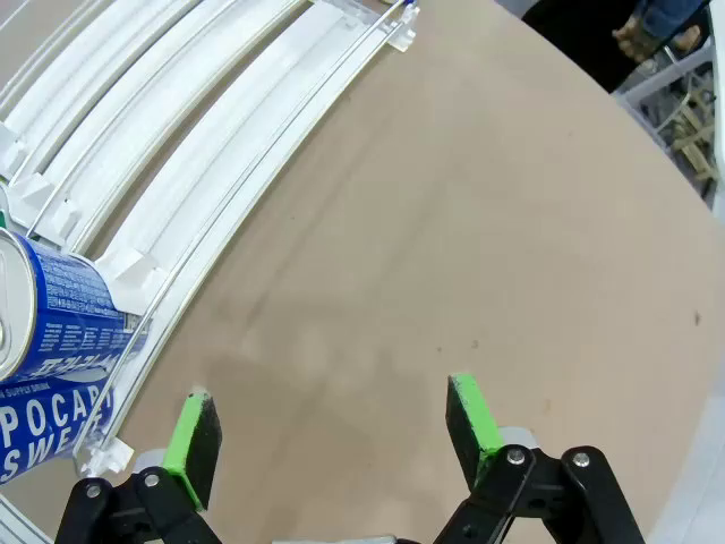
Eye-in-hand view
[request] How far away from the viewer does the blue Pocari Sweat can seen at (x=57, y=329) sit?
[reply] approx. 4.1in
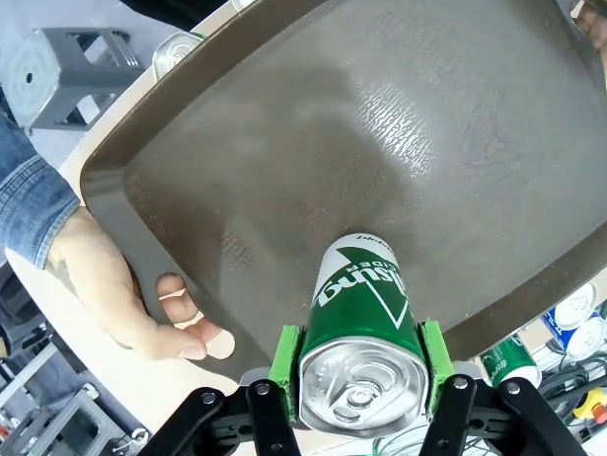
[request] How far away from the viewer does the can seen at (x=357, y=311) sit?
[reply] approx. 5.0in
